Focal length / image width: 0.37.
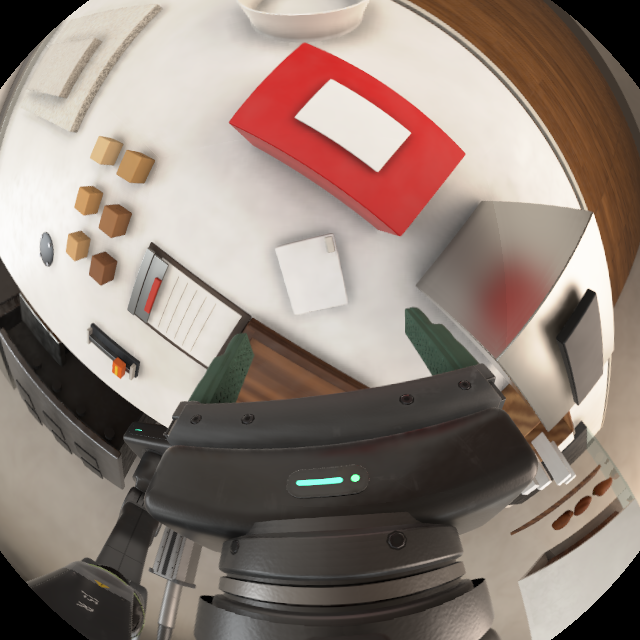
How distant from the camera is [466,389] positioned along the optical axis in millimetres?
63

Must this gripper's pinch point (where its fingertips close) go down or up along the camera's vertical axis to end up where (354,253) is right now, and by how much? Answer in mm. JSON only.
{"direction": "up", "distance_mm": 96}

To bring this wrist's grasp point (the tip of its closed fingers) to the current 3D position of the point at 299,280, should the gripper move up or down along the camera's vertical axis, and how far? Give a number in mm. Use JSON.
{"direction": "up", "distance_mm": 60}

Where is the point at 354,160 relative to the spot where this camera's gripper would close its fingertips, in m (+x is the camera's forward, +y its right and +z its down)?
(0.012, 0.026, -0.150)

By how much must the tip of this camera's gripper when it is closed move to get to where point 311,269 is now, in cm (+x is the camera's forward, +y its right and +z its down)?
(13.1, -1.5, -7.3)

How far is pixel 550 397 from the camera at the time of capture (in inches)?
6.80

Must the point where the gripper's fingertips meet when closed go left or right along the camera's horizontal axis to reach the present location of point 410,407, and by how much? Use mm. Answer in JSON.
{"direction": "right", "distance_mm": 22}

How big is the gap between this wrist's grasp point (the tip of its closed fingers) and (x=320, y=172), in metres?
0.139

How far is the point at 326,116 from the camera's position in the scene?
0.500 feet

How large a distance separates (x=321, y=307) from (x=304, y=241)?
9.0 cm

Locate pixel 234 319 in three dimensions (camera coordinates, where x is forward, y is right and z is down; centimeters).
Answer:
(33.4, -12.6, -0.1)

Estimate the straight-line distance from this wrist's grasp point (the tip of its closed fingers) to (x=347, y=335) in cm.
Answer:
19.2

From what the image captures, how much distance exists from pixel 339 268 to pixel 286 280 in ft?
0.227

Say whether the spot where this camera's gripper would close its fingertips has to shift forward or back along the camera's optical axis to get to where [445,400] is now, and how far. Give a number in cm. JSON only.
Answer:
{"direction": "back", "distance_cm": 10.1}

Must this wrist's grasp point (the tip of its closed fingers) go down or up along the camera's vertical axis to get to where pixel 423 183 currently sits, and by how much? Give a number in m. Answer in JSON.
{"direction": "up", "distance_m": 0.136}

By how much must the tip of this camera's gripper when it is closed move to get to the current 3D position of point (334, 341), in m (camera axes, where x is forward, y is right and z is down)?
(0.192, 0.017, 0.023)

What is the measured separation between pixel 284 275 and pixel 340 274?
2.81 inches

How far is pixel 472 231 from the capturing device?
0.250 meters

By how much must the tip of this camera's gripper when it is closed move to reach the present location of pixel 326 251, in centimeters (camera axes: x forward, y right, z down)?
(12.1, 0.3, -9.3)

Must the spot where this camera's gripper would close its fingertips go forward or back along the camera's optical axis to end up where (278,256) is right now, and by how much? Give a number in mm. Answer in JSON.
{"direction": "forward", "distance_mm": 123}
